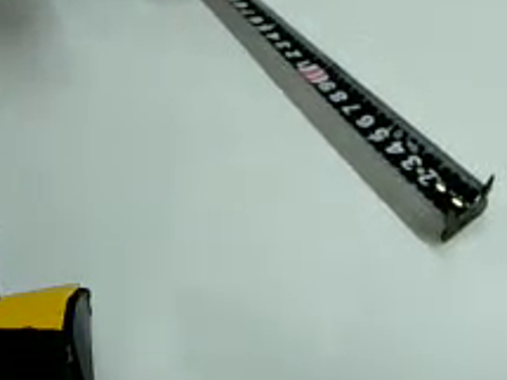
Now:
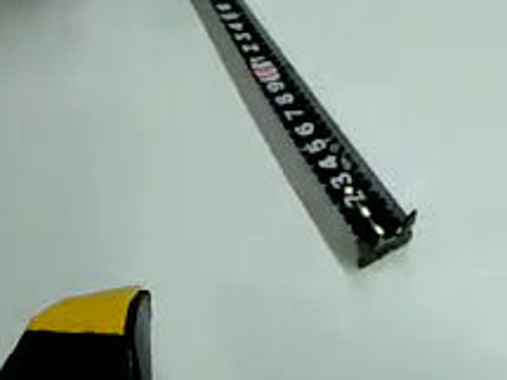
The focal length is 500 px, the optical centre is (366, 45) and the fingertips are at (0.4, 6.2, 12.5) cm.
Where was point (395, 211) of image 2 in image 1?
[470, 182]
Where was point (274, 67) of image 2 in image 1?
[321, 69]
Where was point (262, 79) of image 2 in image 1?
[313, 80]
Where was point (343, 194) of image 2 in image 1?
[416, 175]
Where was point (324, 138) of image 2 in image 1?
[386, 126]
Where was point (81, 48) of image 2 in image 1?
[105, 68]
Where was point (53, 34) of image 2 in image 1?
[73, 57]
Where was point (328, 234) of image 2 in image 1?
[405, 214]
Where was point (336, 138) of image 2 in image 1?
[398, 125]
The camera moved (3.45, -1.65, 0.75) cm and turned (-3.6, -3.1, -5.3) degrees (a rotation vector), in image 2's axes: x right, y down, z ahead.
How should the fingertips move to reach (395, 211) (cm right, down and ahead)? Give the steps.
In image 1: (470, 182)
Lens distortion: small
Without the rotation = (470, 182) rotated by (3.6, 3.1, 5.3) degrees = (485, 160)
Disparity in x = 485 - 395 = 90 px
Pixels from centre = 485 - 366 = 119 px
Depth = (focal length * move right - pixels from centre * move ahead) / disparity = (500 * 3.45 - 119 * 0.75) / 90 = (1725 - 89.25) / 90 = 1635.75 / 90 = 18.2 cm
Right of the camera: about 1.1 cm
Down from the camera: about 6.2 cm
From the fingertips = (right, down, depth) - fingertips = (1.1, 6.2, 18.2) - (0.4, 6.2, 12.5) = (0.7, 0.0, 5.7) cm
Would the fingertips close on that exact spot? no
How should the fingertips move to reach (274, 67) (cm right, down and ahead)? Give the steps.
In image 1: (321, 69)
Lens distortion: small
Without the rotation = (321, 69) rotated by (3.6, 3.1, 5.3) degrees = (348, 35)
Disparity in x = 348 - 274 = 74 px
Pixels from centre = 348 - 366 = -18 px
Depth = (focal length * move right - pixels from centre * move ahead) / disparity = (500 * 3.45 - (-18) * 0.75) / 74 = (1725 - (-13.5)) / 74 = 1738.5 / 74 = 23.5 cm
Right of the camera = (x - centre x) * depth / focal length = (274 - 366) * 23.5 / 500 = -4.3 cm
Down from the camera = (y - centre y) * depth / focal length = (67 - 45) * 23.5 / 500 = 1.0 cm
From the fingertips = (right, down, depth) - fingertips = (-4.3, 1.0, 23.5) - (0.4, 6.2, 12.5) = (-4.7, -5.2, 11.0) cm
Would the fingertips close on that exact spot? no
